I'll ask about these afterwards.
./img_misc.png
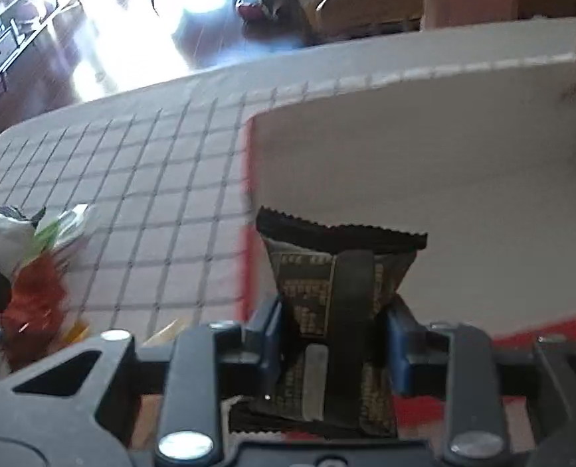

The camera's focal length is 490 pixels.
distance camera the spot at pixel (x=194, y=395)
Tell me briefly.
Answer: Approximately 2.9 inches.
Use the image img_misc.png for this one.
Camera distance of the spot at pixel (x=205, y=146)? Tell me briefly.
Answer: I'd estimate 21.2 inches.
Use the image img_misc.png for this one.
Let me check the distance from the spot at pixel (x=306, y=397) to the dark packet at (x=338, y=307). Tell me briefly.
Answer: Approximately 0.9 inches.
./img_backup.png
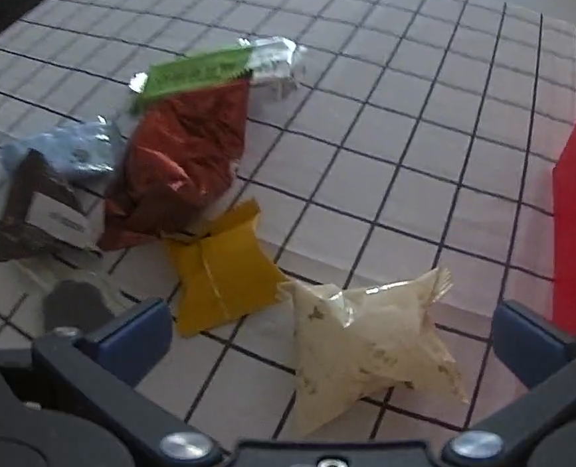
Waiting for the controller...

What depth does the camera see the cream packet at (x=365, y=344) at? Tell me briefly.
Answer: Maybe 7.2 inches.
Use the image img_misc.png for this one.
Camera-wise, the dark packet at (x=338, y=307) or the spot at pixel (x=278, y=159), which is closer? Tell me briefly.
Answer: The dark packet at (x=338, y=307) is closer.
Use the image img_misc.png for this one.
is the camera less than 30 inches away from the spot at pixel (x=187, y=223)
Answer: Yes.
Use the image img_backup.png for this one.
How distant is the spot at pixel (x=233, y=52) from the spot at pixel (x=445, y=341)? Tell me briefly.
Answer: Best guess: 8.9 inches.
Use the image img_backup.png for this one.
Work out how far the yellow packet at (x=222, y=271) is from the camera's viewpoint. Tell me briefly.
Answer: Somewhere near 9.1 inches.
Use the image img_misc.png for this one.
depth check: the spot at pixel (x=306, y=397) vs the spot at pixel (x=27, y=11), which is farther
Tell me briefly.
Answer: The spot at pixel (x=27, y=11), by depth.
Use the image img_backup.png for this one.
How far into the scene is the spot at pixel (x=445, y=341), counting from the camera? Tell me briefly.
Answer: 9.0 inches from the camera.
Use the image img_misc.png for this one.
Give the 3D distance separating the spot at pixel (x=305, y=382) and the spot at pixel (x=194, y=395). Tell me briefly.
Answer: Looks like 1.9 inches.
